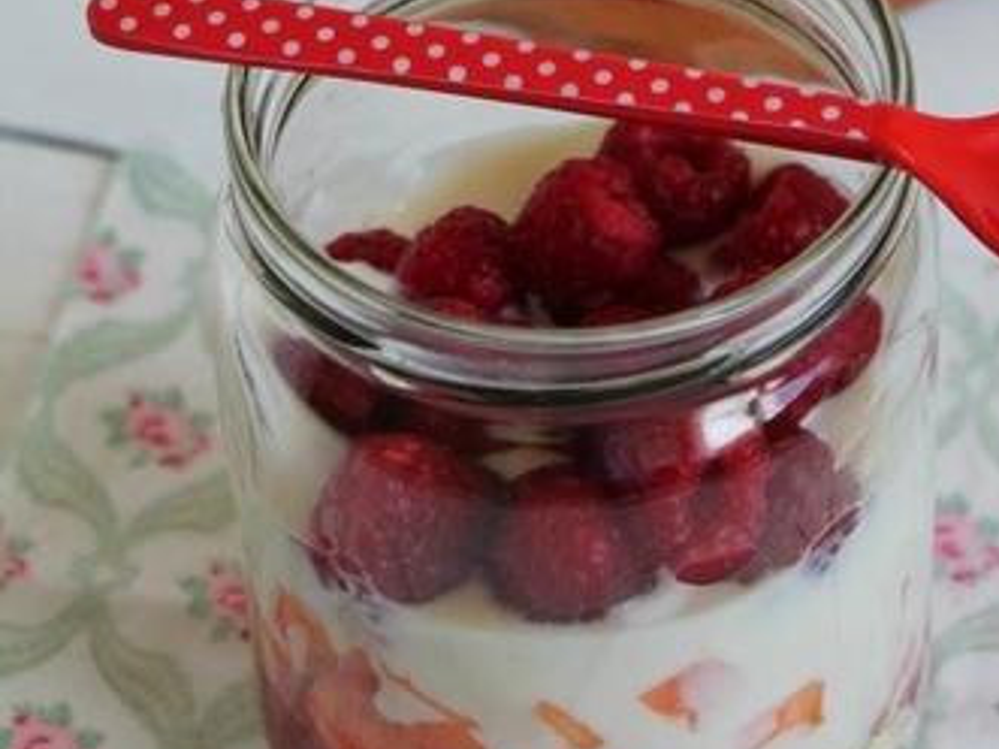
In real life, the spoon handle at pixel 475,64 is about ninety-six millimetres long.
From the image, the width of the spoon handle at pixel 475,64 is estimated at seven millimetres.
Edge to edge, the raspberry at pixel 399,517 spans twenty-one millimetres.
